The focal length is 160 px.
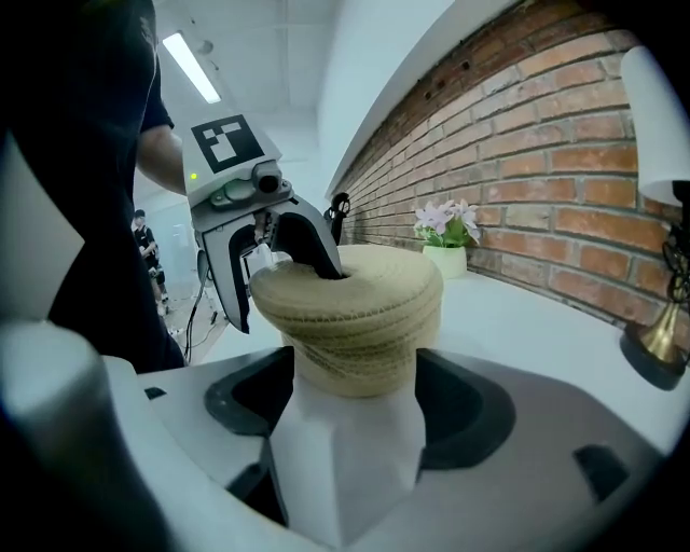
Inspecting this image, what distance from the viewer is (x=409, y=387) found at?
0.412ft

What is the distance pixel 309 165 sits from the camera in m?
2.538

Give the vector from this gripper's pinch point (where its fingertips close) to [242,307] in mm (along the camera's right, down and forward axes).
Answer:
(-79, -25, 10)

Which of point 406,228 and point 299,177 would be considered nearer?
point 406,228

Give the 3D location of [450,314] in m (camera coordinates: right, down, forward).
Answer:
(0.169, 0.068, 0.240)

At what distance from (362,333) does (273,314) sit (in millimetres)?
60

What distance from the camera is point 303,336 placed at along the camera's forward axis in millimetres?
93

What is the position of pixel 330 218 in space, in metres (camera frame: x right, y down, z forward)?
(-0.225, -0.701, 1.992)

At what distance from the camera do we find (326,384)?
0.407 ft

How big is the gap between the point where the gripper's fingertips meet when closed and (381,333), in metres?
0.037

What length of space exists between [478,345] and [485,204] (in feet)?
1.260

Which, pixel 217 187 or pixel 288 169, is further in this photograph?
pixel 288 169

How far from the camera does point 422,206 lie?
0.602 metres

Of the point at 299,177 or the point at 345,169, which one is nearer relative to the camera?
the point at 345,169

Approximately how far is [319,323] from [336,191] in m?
2.353

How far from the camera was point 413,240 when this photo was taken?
2.310 ft

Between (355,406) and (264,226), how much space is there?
0.676 ft

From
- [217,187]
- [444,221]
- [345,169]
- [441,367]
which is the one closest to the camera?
[441,367]

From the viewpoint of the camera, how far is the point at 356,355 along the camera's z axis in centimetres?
9.9

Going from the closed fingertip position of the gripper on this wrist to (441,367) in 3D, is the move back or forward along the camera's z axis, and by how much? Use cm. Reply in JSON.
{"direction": "back", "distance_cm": 4.3}

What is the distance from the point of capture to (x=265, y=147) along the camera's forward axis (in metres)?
0.121

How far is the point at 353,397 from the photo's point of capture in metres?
0.122

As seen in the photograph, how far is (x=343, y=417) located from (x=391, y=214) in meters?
0.910

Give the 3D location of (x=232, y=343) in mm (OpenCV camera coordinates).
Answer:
(-172, 104, 200)

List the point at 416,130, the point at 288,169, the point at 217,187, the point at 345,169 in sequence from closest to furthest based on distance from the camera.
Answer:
the point at 217,187
the point at 416,130
the point at 345,169
the point at 288,169

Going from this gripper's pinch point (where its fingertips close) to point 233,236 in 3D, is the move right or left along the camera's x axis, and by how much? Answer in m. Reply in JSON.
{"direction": "left", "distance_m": 0.094}

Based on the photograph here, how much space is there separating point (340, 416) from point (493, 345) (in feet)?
0.648
